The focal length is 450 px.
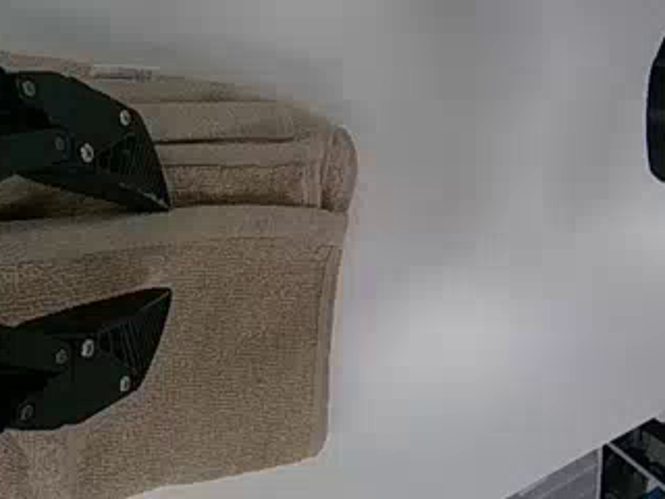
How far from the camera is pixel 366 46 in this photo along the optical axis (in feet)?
0.840

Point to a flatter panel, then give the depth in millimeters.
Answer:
(242, 352), 235 millimeters

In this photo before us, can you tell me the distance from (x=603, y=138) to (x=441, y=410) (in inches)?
9.56

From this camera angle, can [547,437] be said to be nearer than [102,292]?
No

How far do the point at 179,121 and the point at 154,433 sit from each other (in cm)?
15.5

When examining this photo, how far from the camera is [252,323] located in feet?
0.773

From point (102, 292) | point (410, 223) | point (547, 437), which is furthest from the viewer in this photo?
point (547, 437)

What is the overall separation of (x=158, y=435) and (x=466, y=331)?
0.731ft

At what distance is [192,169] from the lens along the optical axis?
8.39 inches

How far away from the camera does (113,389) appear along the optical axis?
151 millimetres

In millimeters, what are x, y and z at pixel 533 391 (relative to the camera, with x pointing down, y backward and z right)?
(121, -387, 171)

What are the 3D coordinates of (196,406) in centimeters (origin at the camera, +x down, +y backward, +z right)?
(8.1, -23.0, -7.0)

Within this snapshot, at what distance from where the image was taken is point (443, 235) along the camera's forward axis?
1.019 feet

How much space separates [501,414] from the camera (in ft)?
1.243

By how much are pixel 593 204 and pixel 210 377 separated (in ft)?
1.031

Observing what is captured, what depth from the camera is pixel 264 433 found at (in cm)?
24.3

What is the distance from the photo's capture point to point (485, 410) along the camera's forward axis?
370 mm

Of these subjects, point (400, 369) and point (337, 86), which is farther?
point (400, 369)
